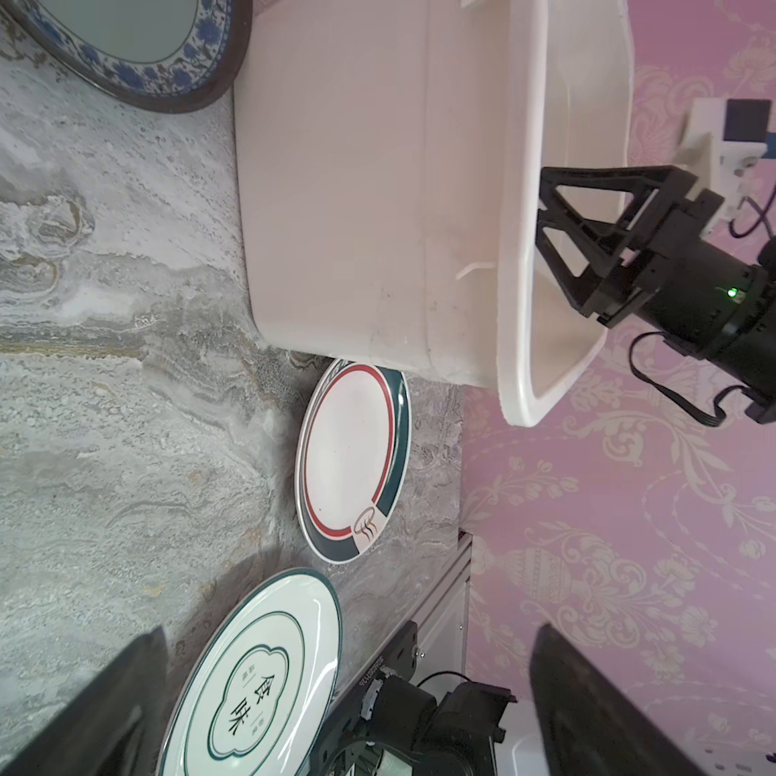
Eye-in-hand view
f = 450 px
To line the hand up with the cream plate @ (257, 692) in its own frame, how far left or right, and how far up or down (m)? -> Left 0.066 m, then down 0.250 m
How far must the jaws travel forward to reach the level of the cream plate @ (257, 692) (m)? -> 0.149 m
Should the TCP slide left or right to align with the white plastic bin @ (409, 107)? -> Right
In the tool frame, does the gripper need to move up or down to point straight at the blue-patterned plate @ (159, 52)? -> Up
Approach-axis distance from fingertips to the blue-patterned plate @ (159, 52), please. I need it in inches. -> 8.3 in
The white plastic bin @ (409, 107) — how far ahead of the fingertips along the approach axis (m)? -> 0.161 m
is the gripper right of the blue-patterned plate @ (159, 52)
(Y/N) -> Y
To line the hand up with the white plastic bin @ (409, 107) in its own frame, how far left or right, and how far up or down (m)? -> Right 0.029 m, then up 0.104 m
